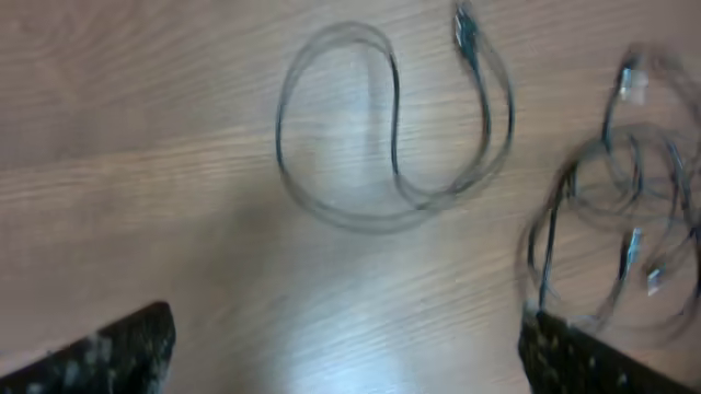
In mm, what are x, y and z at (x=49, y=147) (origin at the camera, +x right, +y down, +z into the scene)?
(-266, -44, 311)

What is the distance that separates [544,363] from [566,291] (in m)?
0.35

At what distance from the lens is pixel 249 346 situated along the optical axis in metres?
0.34

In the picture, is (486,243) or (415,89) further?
(486,243)

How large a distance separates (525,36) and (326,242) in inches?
10.94

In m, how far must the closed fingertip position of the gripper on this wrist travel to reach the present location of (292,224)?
0.25

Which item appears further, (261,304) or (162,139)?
(261,304)

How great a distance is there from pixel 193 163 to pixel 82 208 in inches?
4.19

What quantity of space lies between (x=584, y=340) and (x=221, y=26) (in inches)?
13.60

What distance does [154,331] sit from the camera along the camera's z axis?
0.283ft

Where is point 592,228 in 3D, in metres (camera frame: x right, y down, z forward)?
(0.252, 0.032, 0.370)

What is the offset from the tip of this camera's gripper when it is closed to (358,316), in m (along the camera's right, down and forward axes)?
(0.008, 0.085, 0.258)

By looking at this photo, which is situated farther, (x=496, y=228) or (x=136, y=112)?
(x=496, y=228)

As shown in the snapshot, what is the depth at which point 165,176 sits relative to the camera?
32.3 cm

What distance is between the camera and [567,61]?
0.35 m

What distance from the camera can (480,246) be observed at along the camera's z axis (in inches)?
14.15

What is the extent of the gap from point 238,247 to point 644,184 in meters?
0.42

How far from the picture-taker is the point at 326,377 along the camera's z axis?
0.36 m

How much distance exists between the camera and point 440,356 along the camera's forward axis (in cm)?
36.6

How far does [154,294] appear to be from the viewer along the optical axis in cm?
33.1

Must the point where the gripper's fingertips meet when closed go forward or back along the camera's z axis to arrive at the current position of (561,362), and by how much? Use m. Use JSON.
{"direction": "back", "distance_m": 0.018}

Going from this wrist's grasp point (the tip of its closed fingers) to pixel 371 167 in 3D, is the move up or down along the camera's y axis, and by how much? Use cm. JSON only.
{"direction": "up", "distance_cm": 6.2}

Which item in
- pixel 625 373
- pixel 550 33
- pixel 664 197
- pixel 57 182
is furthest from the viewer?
pixel 664 197

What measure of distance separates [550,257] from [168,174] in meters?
0.39

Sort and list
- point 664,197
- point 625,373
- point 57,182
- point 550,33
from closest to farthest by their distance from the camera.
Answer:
1. point 625,373
2. point 57,182
3. point 550,33
4. point 664,197

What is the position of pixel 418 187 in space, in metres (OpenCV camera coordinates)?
(0.065, -0.010, 0.347)

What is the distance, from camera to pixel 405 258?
35.3 centimetres
